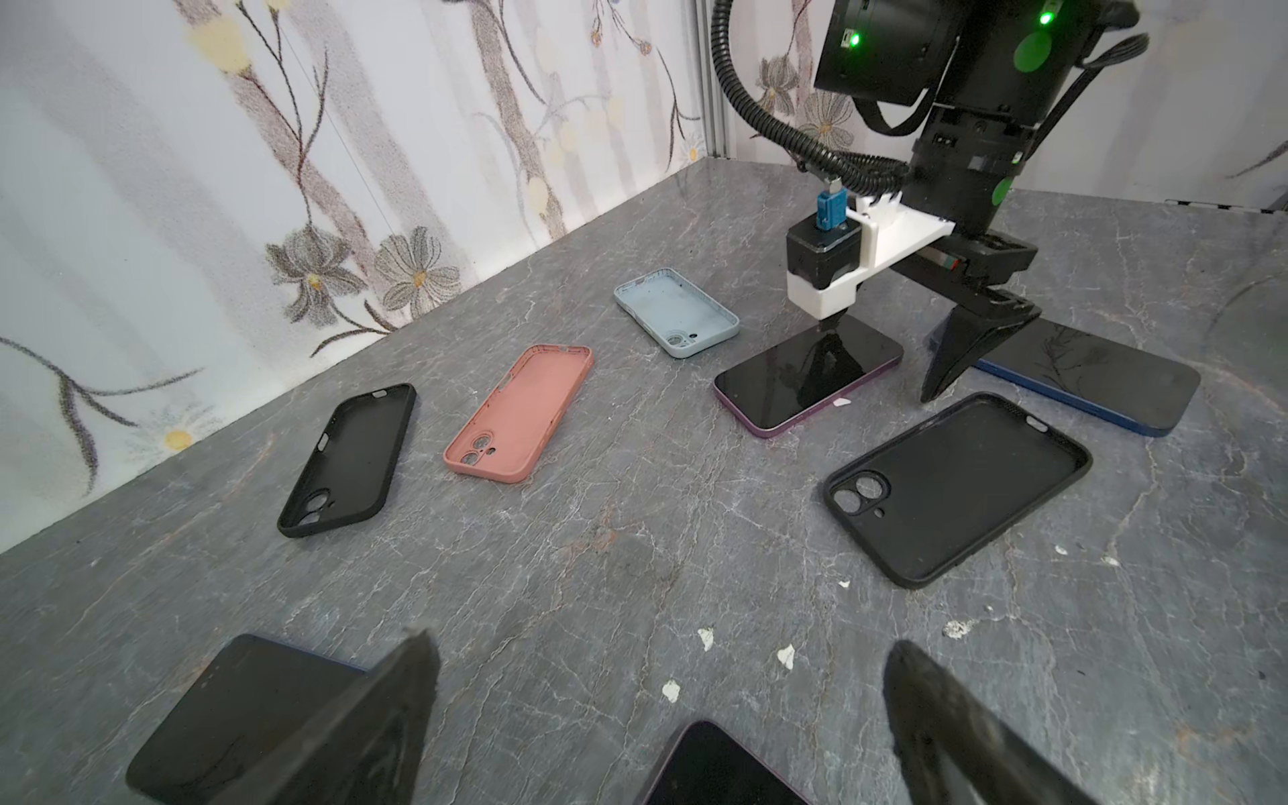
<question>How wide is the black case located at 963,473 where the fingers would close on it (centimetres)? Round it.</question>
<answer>8</answer>
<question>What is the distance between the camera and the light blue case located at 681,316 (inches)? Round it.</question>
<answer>18</answer>
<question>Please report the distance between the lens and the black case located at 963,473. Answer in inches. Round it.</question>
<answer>11</answer>
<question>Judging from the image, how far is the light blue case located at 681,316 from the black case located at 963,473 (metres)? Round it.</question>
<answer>0.27</answer>
